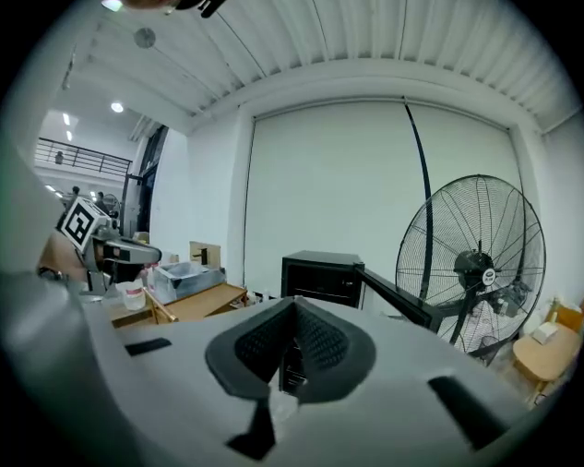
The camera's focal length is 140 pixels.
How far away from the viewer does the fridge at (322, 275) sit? The fridge at (322, 275) sits 67.7 centimeters from the camera.
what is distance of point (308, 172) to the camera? The scene depth at point (308, 172) is 122.9 centimeters.
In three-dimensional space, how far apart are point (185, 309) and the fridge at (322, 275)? A straight line from point (185, 309) to the fridge at (322, 275) would be 87.9 centimeters long.
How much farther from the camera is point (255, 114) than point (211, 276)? From the viewpoint, point (255, 114) is farther than point (211, 276) by approximately 31.0 centimeters.
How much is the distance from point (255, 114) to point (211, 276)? The distance of point (255, 114) from point (211, 276) is about 192.1 centimeters.
